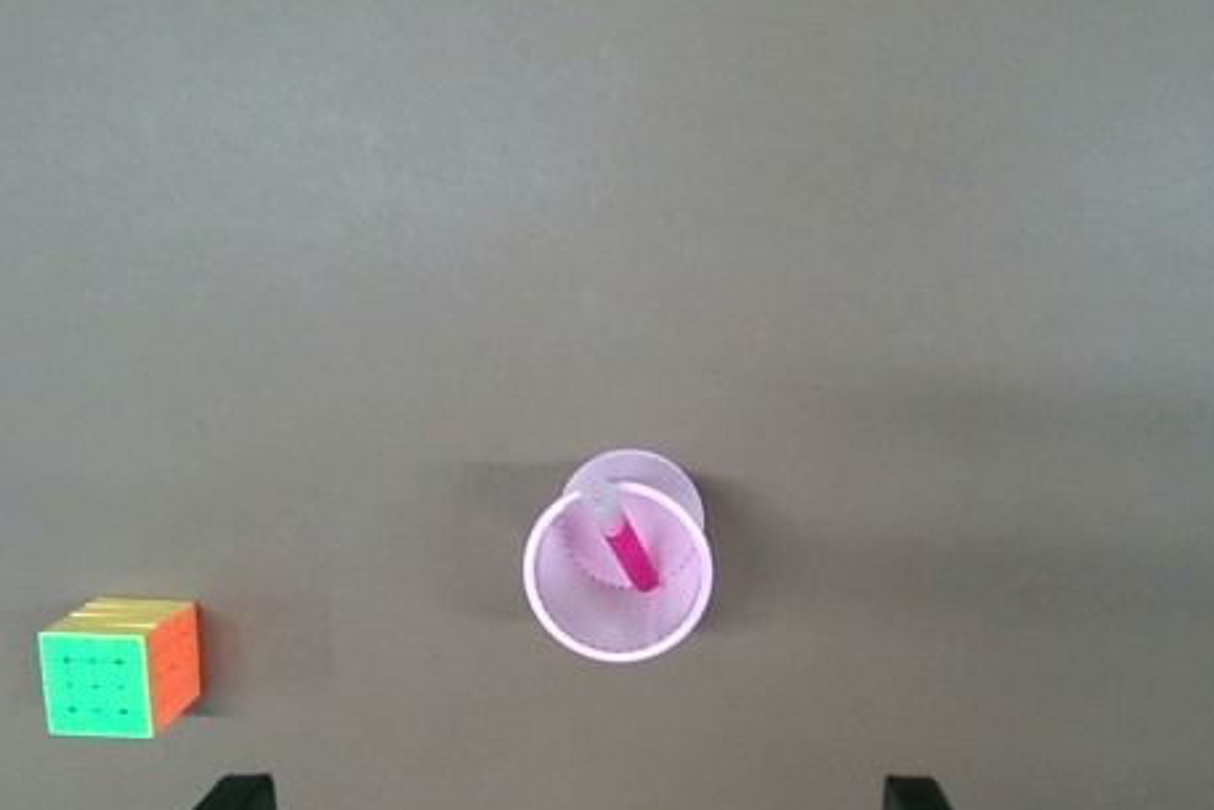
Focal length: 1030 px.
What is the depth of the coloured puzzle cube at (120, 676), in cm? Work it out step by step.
Real size ≈ 7.9 cm
Endpoints: (120, 598), (120, 736)
Size in the image = 736 − 598 = 138 px
Depth = focal length × real size / size in the image = 1030 × 7.9 / 138 = 59.0 cm
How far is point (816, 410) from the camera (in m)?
0.570
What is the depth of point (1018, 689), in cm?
59.2
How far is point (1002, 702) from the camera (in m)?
0.594
